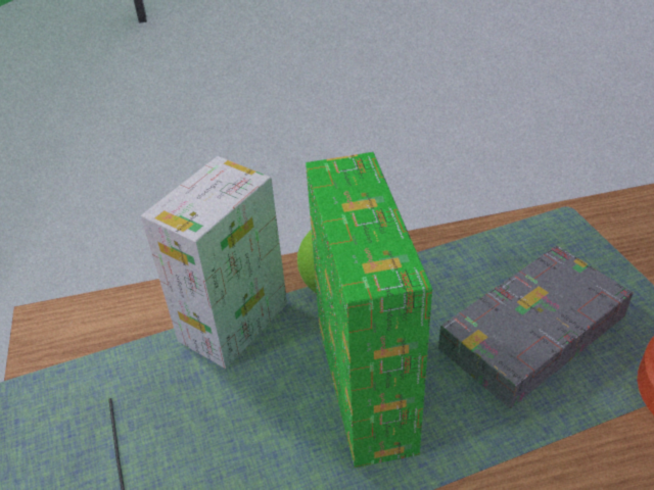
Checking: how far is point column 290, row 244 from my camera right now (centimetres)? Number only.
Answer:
216.8
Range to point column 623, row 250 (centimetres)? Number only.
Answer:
78.2
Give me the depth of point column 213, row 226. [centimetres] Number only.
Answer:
58.5
